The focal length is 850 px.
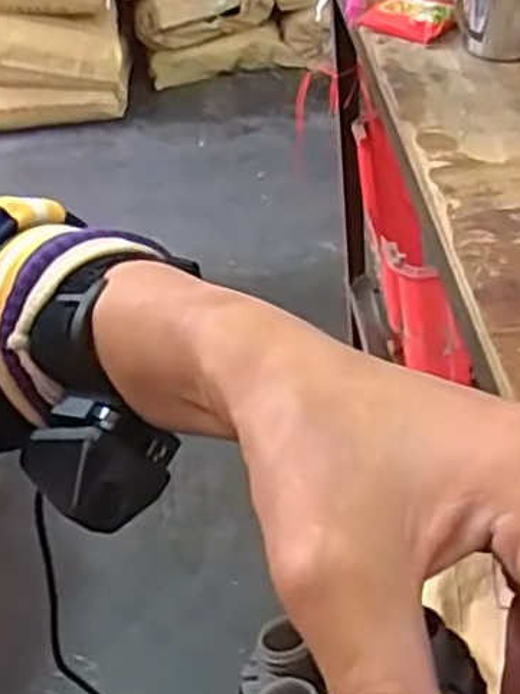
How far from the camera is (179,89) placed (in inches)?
107.26

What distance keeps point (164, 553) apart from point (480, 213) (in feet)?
3.135

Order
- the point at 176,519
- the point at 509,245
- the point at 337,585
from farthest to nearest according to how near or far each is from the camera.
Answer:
the point at 176,519, the point at 509,245, the point at 337,585

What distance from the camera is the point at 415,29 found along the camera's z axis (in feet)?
2.710

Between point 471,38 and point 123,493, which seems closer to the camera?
point 123,493

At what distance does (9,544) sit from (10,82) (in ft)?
4.986

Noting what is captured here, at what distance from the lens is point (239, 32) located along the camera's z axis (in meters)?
2.719

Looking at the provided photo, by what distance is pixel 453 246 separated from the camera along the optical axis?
1.855 ft

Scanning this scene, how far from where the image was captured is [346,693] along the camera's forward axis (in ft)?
0.559

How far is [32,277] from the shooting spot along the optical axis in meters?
0.321

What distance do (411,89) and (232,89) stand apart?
6.774 ft

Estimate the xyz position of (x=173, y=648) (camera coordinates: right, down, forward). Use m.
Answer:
(-0.115, 0.422, 1.272)

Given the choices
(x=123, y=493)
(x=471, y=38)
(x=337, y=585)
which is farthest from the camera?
(x=471, y=38)

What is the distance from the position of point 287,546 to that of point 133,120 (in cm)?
257.8

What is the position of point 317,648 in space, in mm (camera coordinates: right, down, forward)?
(12, 60, 175)

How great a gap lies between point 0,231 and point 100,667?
1.036 m

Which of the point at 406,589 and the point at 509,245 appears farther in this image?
the point at 509,245

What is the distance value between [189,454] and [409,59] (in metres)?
0.829

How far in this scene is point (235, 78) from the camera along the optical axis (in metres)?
2.790

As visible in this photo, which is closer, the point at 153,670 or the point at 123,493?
the point at 123,493

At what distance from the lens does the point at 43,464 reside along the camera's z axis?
0.328 meters

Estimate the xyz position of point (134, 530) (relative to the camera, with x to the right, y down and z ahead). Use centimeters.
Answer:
(-19.3, 28.9, 143.4)

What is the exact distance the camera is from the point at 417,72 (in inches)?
30.33
